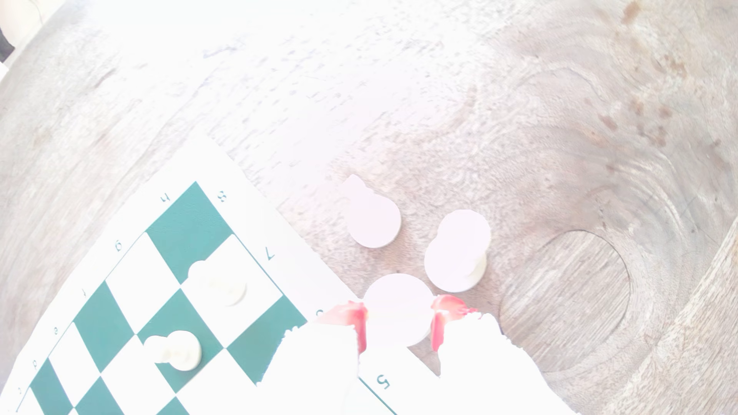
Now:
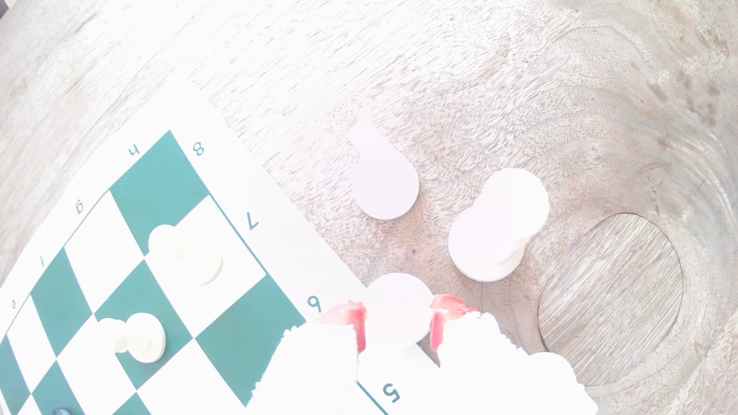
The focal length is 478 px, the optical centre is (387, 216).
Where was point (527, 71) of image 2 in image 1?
[490, 117]
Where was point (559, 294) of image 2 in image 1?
[519, 300]
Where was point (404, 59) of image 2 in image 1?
[386, 115]
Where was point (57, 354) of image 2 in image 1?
[100, 370]
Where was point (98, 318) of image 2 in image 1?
[141, 337]
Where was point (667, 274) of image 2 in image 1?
[614, 278]
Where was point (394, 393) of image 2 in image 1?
[385, 382]
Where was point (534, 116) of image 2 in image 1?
[496, 156]
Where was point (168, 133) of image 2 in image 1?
[195, 183]
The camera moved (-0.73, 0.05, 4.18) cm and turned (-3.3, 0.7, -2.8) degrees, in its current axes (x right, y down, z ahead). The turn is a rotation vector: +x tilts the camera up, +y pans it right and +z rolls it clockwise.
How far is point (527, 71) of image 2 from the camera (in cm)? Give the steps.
Match in image 1: (490, 117)
Lens distortion: too large to triangulate
Depth by eye ≈ 17.0 cm
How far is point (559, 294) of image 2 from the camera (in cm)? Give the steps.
Match in image 1: (519, 300)
Lens distortion: too large to triangulate
Depth by eye ≈ 14.7 cm
